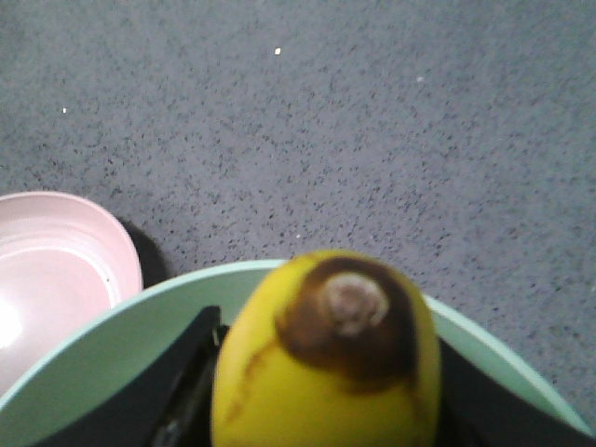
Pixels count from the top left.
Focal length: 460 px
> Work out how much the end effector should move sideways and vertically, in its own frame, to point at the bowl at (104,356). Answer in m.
0.072 metres to the left, then 0.036 metres down.
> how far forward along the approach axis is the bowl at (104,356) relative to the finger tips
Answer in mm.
~39 millimetres.
